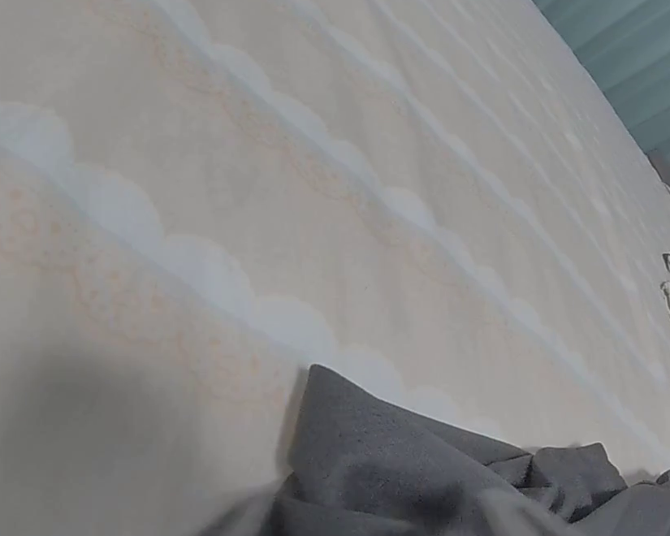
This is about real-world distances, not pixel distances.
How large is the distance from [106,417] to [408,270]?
0.111m

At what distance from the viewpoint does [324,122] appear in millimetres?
160

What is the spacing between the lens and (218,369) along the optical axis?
0.321 feet

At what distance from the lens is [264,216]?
125 mm

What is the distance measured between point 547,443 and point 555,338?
0.065 meters

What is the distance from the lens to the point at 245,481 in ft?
0.288

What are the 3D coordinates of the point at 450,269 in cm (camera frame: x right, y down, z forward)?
(4.8, 0.0, 17.2)

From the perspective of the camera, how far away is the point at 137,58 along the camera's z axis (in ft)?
0.389

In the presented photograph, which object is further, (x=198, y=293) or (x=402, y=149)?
(x=402, y=149)

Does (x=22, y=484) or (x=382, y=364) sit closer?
(x=22, y=484)

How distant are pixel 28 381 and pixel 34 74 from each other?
80 mm

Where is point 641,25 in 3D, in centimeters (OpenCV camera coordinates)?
(100.8, -83.9, 108.8)

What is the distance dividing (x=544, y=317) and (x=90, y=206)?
21.0cm

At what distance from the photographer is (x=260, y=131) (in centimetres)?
13.8

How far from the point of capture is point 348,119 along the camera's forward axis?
0.171m

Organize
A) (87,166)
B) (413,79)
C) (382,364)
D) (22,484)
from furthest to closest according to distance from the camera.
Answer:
(413,79) → (382,364) → (87,166) → (22,484)

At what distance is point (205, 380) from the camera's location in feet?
0.311

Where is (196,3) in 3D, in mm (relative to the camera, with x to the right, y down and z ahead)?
(-54, -100, 144)

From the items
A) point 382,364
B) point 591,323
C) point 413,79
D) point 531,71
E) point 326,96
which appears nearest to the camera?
point 382,364

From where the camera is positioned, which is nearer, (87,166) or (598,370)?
(87,166)

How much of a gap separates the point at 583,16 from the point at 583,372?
57.83 inches

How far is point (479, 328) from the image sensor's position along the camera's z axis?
16.8cm

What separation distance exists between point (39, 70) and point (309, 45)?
0.113m
